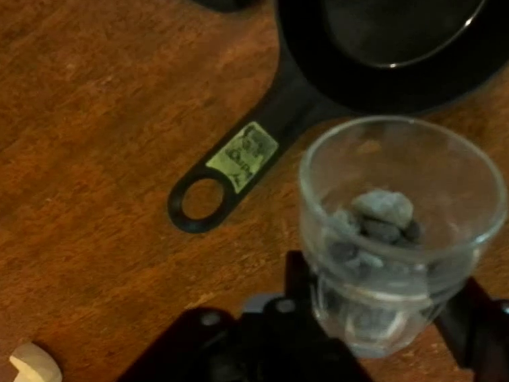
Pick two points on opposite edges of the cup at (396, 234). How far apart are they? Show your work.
Physical size ≈ 5.4 cm
Edge pixels: (301, 162), (462, 285)
Size in the image = √((462 - 301)² + (285 - 162)²) = 203 px
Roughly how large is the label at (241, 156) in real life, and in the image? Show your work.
Physical size ≈ 2.4 cm
Edge pixels: (224, 175), (266, 132)
Size in the image = √((266 - 224)² + (175 - 132)²) = 60 px
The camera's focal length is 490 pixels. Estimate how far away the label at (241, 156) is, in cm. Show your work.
Distance from the camera = focal length · physical size / size in the image = 490 · 2.4 / 60 = 19.6 cm
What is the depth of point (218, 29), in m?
0.202
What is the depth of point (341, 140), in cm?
14.4
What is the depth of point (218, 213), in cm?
19.9
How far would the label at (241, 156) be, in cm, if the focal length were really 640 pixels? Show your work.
Distance from the camera = focal length · physical size / size in the image = 640 · 2.4 / 60 = 25.6 cm
